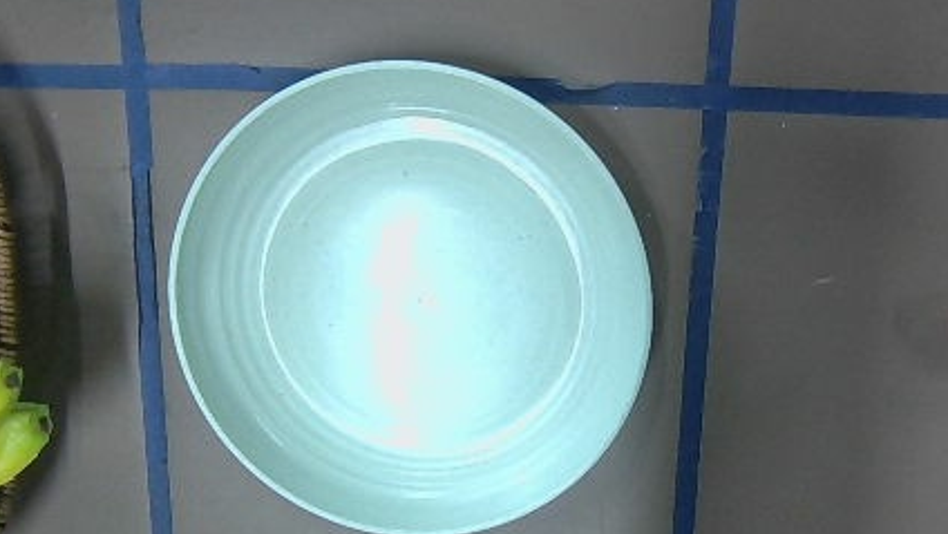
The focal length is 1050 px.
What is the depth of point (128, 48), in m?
0.423
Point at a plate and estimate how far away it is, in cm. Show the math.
Location: (410, 280)
Edge pixels: (171, 298), (649, 298)
Apparent size = 649 - 171 = 478 px
Real size: about 19.2 cm
Distance = focal length * real size / apparent size = 1050 * 19.2 / 478 = 42.2 cm
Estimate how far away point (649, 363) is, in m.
0.449
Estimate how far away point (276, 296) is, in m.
0.437
